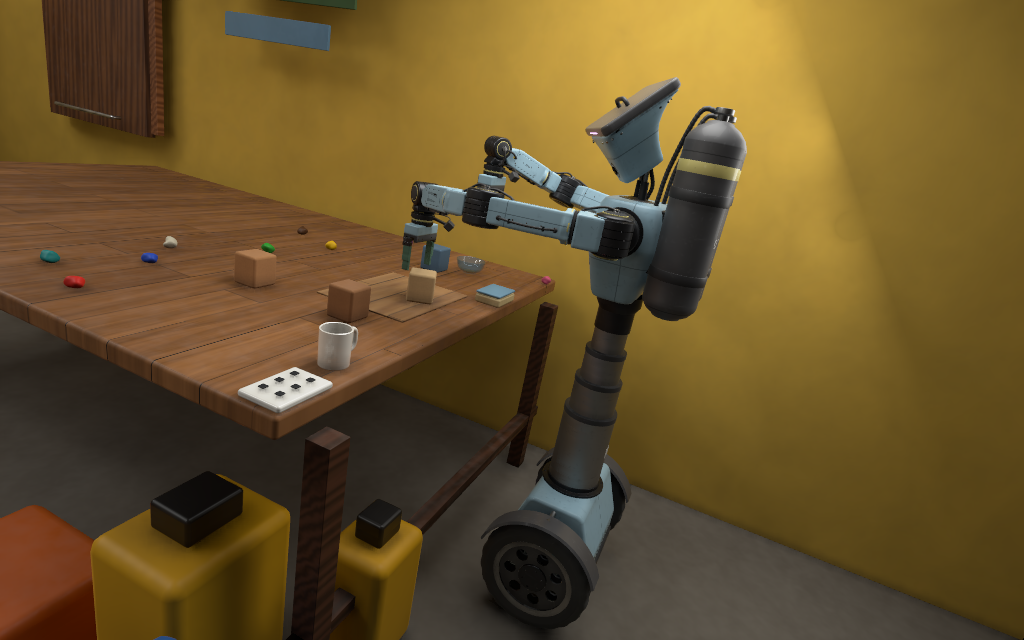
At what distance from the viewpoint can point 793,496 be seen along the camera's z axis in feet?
7.093

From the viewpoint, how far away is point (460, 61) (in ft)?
7.556

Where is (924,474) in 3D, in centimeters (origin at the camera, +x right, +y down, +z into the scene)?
(149.3, 55.9, 196.1)

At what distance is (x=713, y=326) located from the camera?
2137mm

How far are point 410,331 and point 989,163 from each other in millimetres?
1856

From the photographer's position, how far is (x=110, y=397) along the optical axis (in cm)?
231.8

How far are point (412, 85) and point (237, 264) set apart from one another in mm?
1316

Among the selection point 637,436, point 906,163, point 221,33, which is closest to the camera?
point 906,163

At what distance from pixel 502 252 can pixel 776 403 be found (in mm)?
1281

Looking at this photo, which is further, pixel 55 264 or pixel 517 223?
pixel 55 264

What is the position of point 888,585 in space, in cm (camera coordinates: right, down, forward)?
(145.6, 102.7, 209.5)

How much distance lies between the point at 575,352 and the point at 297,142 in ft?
5.739

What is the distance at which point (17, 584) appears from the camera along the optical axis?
3.977ft

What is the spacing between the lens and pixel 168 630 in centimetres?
100.7

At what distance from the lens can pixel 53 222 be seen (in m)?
1.732

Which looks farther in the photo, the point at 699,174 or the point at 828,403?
the point at 828,403

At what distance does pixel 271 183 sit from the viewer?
2.865 metres

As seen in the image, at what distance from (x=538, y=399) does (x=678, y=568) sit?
905 millimetres

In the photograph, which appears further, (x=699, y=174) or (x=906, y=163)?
(x=906, y=163)

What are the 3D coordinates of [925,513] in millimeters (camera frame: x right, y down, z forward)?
(1517, 710, 1988)

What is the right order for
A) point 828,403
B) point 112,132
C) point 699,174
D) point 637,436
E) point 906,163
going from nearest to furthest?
point 699,174 → point 906,163 → point 828,403 → point 637,436 → point 112,132

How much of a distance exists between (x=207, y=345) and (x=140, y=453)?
4.062ft

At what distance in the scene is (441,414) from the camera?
8.865 ft
